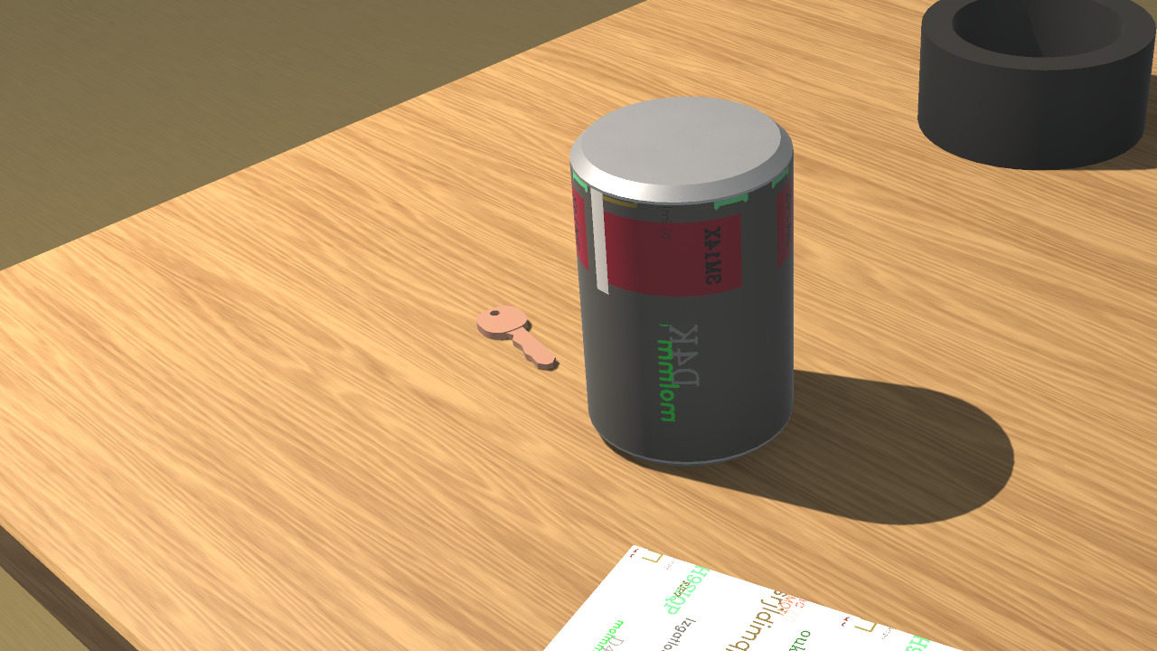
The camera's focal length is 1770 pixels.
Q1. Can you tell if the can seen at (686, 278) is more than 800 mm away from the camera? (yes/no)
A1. no

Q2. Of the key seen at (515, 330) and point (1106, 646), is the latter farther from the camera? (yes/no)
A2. no

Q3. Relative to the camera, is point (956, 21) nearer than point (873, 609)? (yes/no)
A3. no

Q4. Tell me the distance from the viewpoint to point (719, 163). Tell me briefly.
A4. Close to 569 mm.

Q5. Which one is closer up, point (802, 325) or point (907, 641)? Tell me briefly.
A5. Point (907, 641) is the nearer one.

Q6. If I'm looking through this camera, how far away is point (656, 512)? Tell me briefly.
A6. 596 mm or so.

